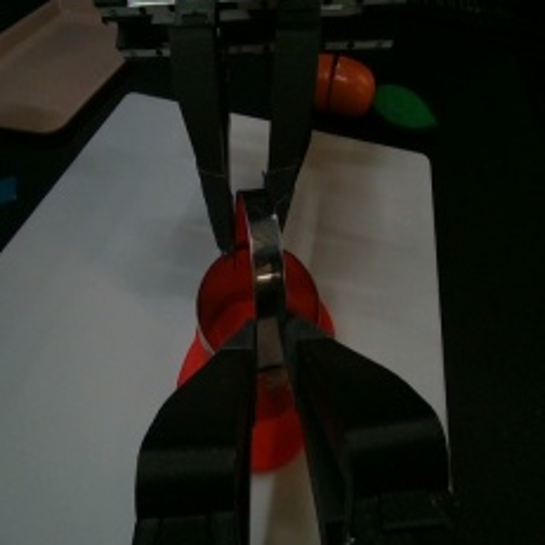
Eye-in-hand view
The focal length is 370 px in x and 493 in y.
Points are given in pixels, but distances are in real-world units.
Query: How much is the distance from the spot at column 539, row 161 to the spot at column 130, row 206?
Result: 325 millimeters
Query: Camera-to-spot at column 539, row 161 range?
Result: 306 millimeters
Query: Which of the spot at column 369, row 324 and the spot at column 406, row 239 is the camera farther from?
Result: the spot at column 406, row 239
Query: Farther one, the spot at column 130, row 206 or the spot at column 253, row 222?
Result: the spot at column 130, row 206
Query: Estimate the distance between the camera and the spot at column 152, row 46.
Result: 178 millimeters
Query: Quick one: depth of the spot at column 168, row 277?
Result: 224 millimeters
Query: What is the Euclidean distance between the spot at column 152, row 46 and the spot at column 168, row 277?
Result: 96 millimeters
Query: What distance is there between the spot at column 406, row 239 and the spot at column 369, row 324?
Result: 65 millimeters
